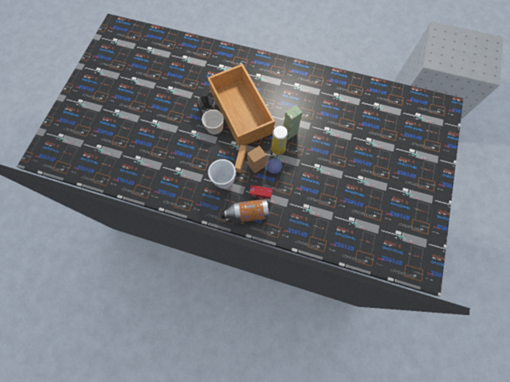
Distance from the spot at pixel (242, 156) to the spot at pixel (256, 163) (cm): 8
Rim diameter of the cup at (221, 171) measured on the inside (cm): 9
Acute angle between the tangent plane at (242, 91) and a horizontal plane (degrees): 0
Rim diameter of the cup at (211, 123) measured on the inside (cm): 8
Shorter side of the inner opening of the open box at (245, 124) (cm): 14
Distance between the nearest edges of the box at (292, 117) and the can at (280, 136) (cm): 3
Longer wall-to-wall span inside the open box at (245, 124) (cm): 27
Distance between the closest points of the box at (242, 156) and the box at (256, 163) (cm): 2
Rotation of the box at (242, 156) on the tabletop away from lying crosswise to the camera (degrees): 77
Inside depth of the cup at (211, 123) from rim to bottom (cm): 6
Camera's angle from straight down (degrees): 19
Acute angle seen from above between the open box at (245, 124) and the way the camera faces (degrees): 23
